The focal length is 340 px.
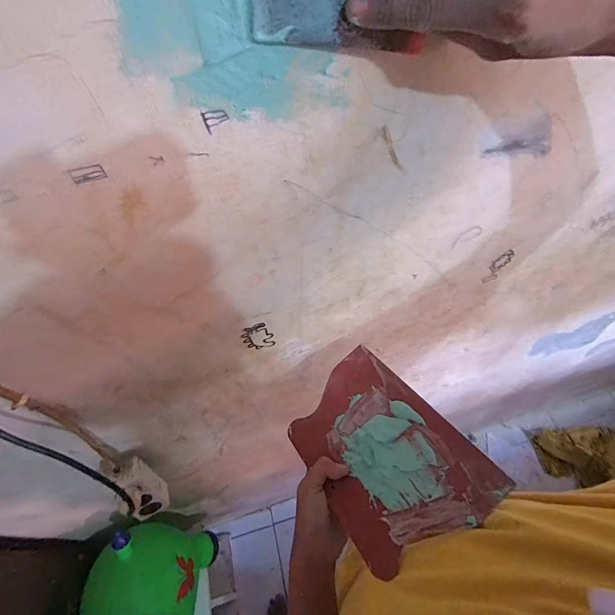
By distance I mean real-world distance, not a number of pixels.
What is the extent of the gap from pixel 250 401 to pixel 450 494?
33.0cm

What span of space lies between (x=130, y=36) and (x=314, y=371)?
17.62 inches

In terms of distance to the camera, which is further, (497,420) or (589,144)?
(497,420)

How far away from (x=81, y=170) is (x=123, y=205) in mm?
32

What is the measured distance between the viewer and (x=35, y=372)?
1.196 feet

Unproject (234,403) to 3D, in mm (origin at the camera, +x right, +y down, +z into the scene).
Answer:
(-115, 152, 542)

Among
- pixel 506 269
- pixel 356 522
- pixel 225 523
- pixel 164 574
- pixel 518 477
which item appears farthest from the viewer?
pixel 518 477

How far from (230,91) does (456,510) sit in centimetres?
37.0

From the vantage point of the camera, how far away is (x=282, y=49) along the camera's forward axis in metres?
0.200

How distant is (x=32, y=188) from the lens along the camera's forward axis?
0.224 m

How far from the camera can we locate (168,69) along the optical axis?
0.643 feet

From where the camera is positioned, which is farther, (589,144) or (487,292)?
(487,292)

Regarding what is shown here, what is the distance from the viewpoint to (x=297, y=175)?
0.876 ft

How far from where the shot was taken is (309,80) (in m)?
0.217

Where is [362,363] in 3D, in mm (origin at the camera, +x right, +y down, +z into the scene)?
(69, 69, 429)

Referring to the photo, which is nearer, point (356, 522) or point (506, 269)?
point (356, 522)

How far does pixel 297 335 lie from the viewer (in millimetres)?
434

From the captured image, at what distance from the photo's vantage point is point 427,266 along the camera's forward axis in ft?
1.358

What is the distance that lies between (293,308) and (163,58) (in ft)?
0.821

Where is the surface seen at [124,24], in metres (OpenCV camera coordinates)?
(-0.094, -0.145, 0.176)

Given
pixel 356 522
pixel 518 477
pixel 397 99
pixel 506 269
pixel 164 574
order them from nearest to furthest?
pixel 397 99, pixel 356 522, pixel 506 269, pixel 164 574, pixel 518 477

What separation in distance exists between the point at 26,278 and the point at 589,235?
0.647 m

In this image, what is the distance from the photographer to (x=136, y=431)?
0.529m
